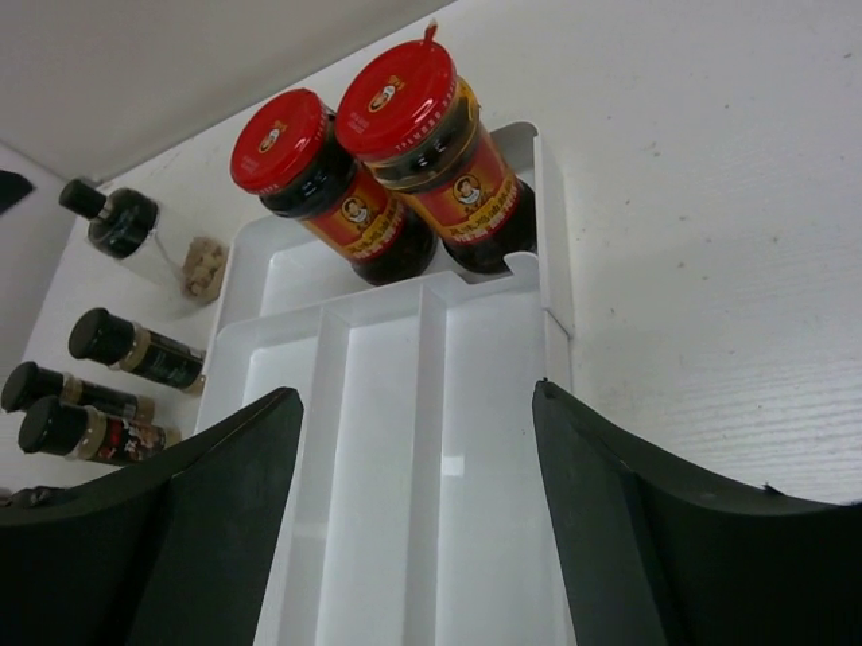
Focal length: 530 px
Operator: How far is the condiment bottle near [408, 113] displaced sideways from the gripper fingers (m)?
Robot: Left by 0.005 metres.
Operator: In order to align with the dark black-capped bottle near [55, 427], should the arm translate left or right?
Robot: Left.
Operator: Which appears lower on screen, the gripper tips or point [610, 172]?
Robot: The gripper tips.
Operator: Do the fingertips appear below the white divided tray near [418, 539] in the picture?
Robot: No.
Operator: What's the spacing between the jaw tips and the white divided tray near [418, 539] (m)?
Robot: 0.159 metres.
